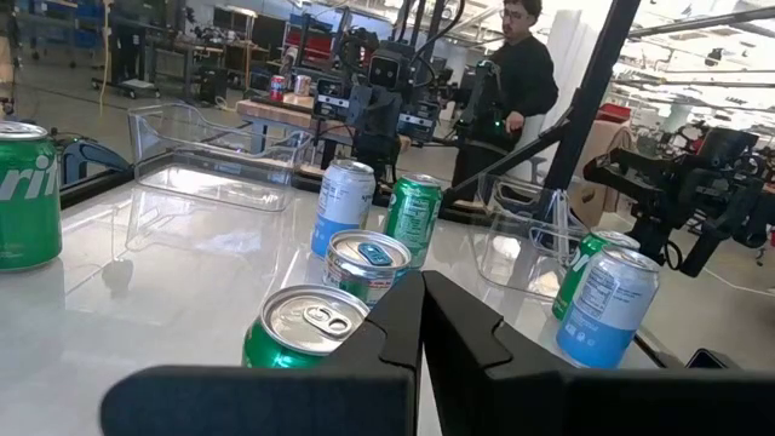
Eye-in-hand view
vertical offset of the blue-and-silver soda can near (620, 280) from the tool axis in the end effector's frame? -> Down 12.5 cm
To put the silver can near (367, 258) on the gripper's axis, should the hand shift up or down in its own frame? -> Down
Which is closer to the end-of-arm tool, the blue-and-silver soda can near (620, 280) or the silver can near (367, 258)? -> The silver can
